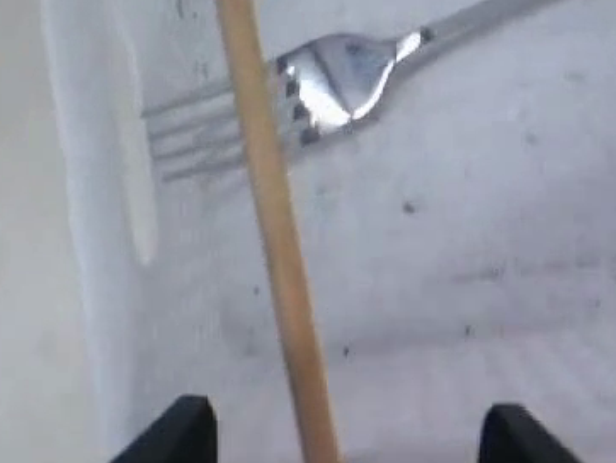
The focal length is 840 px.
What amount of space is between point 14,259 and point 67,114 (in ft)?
0.156

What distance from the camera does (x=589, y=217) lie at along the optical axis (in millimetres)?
247

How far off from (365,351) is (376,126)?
68mm

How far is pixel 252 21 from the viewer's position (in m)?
0.251

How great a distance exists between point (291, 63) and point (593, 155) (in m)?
0.093

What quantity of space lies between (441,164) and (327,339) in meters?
0.063

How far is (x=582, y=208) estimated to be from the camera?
0.809ft

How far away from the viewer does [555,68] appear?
0.807 ft

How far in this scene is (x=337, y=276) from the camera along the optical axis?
0.830 ft

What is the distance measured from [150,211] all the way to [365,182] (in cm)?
6.6

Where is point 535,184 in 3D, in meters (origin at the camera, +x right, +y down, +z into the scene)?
(0.067, -0.014, 0.248)

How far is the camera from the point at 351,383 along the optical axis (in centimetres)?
25.5

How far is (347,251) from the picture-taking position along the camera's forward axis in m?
0.253

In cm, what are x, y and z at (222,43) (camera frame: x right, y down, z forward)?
(-2.6, -5.6, 25.3)

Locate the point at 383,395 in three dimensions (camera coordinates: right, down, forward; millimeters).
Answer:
(23, 50, 254)

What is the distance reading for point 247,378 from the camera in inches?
10.11

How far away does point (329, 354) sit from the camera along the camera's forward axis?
0.836ft

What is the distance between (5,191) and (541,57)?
166 mm
